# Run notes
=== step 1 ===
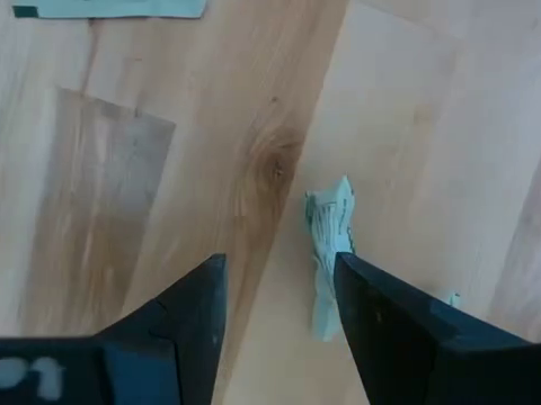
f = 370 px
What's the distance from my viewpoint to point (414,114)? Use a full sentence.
The z-distance from the camera to point (414,114) is 13.3 centimeters.
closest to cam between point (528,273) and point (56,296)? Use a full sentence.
The nearer to the camera, of point (528,273) and point (56,296), is point (56,296).
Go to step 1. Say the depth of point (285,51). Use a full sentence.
Along the camera's viewing axis, point (285,51) is 12.5 centimeters out.
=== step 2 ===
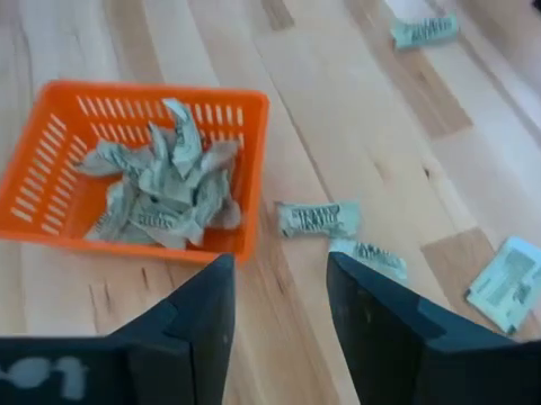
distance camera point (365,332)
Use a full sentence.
The camera's distance to point (365,332) comes out to 8.1 centimeters.
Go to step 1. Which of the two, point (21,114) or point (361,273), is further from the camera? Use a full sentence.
Looking at point (21,114) and point (361,273), the one further back is point (21,114).
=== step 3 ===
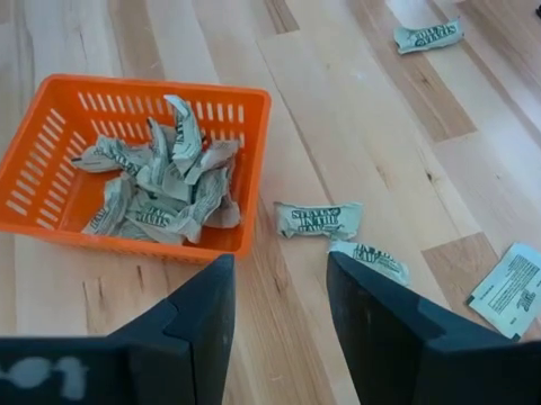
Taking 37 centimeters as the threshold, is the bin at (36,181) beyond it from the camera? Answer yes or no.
no
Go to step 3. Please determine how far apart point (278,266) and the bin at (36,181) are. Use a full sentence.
The distance separating point (278,266) and the bin at (36,181) is roughly 16.6 centimeters.
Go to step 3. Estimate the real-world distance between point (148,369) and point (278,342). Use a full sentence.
Point (278,342) lies at a distance from point (148,369) of about 19.4 centimeters.
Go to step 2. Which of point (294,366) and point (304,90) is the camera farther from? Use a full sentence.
Between point (294,366) and point (304,90), the object deeper in the scene is point (304,90).
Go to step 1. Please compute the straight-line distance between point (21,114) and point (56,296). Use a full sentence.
Going straight from point (21,114) to point (56,296) covers 6.2 centimeters.
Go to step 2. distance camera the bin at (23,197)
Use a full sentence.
From the lens, the bin at (23,197) is about 21.8 centimeters away.
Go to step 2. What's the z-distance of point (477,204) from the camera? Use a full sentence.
The camera is separated from point (477,204) by 26.5 centimeters.
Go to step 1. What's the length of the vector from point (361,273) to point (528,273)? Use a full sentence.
Measured point to point, point (361,273) and point (528,273) are 9.5 centimeters apart.
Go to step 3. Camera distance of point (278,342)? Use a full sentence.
The range from the camera to point (278,342) is 21.9 centimeters.
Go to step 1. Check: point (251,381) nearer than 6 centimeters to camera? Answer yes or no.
no
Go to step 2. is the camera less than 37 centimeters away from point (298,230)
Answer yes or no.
yes
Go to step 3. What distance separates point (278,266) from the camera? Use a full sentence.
Point (278,266) sits 24.0 centimeters from the camera.
